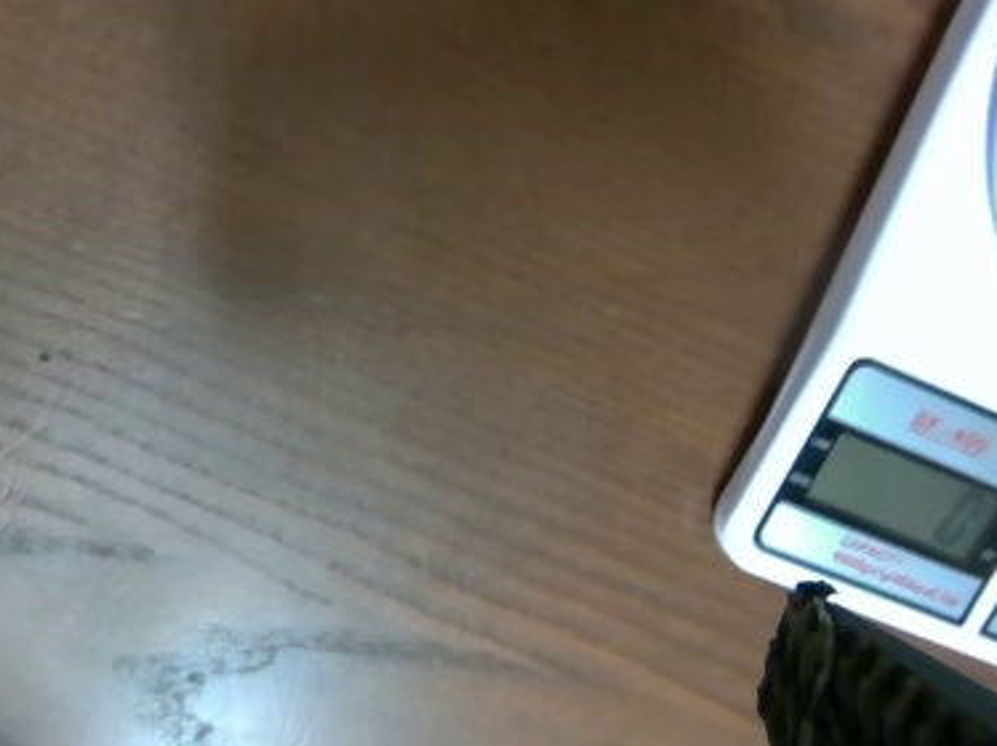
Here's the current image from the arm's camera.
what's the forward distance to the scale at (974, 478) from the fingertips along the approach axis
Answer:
11.1 cm
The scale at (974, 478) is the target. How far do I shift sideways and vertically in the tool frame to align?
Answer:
15.3 cm to the right; 5.5 cm down
